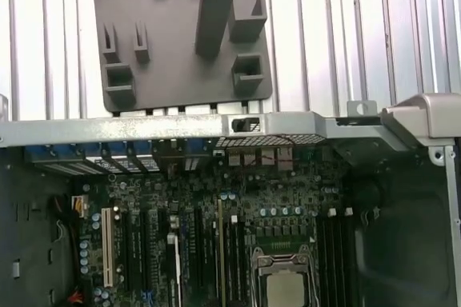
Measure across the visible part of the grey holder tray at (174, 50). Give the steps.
True span ≈ 20.3 cm
Edges: (100, 55), (266, 41)
Apparent span = √((266 - 100)² + (55 - 41)²) = 167 px
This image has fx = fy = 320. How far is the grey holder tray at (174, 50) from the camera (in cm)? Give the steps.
Distance from the camera = focal length × true span / apparent span = 320 × 20.3 / 167 = 38.9 cm
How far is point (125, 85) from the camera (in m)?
0.34
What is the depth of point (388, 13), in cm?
41.6
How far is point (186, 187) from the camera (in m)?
0.37
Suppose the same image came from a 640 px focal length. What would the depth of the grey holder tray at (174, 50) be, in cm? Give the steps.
Distance from the camera = focal length × true span / apparent span = 640 × 20.3 / 167 = 77.8 cm
